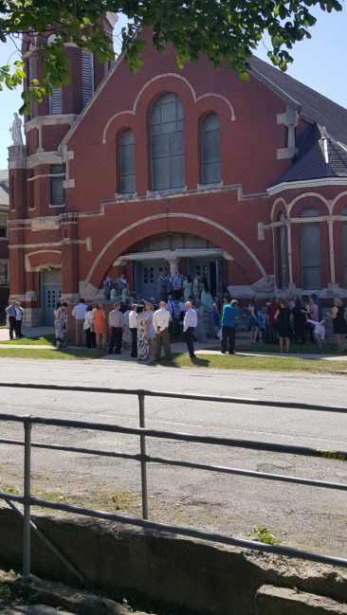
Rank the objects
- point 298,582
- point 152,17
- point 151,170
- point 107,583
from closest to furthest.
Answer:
point 298,582
point 107,583
point 152,17
point 151,170

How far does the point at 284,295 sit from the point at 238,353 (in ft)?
19.3

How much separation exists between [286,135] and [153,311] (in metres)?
11.1

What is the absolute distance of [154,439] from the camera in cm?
919

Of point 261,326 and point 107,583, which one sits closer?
point 107,583

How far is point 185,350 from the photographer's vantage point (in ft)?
79.2

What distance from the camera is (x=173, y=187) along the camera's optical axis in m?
32.9

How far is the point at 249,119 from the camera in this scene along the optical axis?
30.4 meters

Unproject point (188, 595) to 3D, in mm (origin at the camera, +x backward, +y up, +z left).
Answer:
(-5366, -1984, -98)

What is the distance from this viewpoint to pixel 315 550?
217 inches

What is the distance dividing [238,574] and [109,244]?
1173 inches

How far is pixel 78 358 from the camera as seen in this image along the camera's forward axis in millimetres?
24254

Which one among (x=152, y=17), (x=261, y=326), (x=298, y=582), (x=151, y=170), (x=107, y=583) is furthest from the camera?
(x=151, y=170)

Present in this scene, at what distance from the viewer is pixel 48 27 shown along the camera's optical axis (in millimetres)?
10622

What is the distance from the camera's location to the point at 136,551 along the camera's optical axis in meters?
5.58

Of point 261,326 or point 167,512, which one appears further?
point 261,326

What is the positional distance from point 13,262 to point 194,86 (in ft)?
45.5

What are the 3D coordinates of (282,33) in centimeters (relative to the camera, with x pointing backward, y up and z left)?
(-959, 359, -143)

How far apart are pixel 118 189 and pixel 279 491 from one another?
2833 centimetres

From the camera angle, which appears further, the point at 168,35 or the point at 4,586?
the point at 168,35

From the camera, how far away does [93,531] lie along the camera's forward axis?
578 centimetres

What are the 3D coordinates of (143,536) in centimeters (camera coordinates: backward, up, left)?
(-553, -164, 22)

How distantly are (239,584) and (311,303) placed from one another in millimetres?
21335
